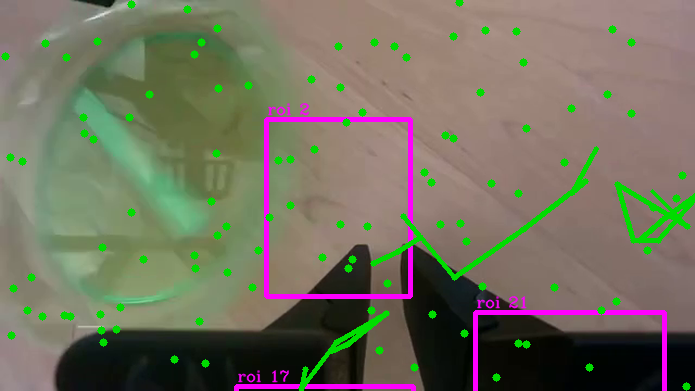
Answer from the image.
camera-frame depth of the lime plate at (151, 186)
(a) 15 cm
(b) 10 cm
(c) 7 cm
(a) 15 cm
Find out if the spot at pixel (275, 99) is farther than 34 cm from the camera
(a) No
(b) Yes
(a) No
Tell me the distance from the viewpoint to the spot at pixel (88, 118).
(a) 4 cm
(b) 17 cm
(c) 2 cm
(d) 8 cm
(b) 17 cm
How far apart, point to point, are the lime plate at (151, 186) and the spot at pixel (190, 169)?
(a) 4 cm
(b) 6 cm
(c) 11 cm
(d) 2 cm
(d) 2 cm
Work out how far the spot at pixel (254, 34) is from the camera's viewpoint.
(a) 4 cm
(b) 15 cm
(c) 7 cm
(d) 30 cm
(b) 15 cm
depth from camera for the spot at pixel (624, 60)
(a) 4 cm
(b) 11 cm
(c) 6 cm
(b) 11 cm
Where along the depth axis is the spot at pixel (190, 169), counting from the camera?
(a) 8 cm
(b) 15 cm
(b) 15 cm
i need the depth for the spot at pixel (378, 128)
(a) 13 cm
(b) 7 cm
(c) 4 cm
(a) 13 cm
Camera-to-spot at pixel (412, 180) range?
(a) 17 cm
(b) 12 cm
(b) 12 cm
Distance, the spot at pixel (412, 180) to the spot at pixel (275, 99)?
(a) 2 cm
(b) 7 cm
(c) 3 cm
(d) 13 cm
(b) 7 cm
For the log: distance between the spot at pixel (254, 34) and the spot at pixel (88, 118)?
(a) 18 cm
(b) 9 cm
(b) 9 cm
